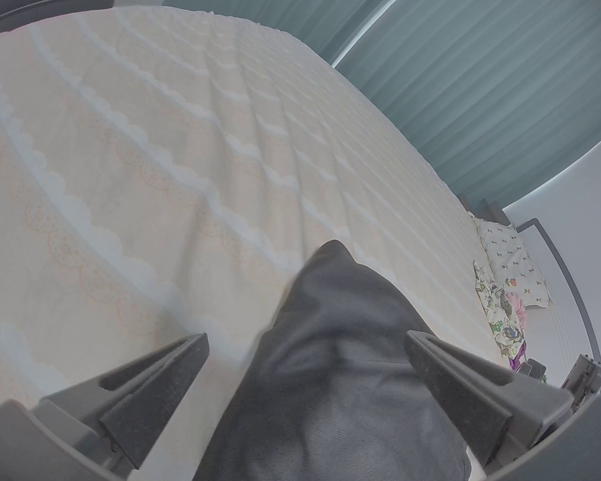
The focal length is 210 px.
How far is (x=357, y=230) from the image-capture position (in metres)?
0.255

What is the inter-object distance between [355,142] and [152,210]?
1.362ft

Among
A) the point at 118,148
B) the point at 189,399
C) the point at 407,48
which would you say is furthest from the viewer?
the point at 407,48

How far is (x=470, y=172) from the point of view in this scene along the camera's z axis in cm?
134.1

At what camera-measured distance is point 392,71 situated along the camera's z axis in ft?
3.458

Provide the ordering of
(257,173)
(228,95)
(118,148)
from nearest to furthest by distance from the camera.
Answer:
1. (118,148)
2. (257,173)
3. (228,95)

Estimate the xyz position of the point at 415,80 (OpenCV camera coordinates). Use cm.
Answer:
(73.6, -102.6, 104.6)

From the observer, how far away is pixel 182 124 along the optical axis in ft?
0.543

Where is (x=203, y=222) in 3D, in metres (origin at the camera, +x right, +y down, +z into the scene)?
(-0.067, -0.012, 0.140)

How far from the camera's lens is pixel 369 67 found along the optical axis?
107.9cm

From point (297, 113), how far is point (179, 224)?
282mm

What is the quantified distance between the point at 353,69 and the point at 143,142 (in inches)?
59.21

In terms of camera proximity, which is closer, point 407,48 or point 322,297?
point 322,297

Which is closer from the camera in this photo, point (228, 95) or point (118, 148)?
point (118, 148)

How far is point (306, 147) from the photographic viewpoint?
27.6cm

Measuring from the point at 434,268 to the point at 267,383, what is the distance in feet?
1.238

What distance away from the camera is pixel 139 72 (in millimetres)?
159

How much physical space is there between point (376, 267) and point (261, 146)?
19.0 cm

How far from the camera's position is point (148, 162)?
13.2cm

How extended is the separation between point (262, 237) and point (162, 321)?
9.2cm

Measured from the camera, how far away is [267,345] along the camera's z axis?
0.393ft

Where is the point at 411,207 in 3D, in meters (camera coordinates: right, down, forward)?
(0.247, -0.072, 0.436)
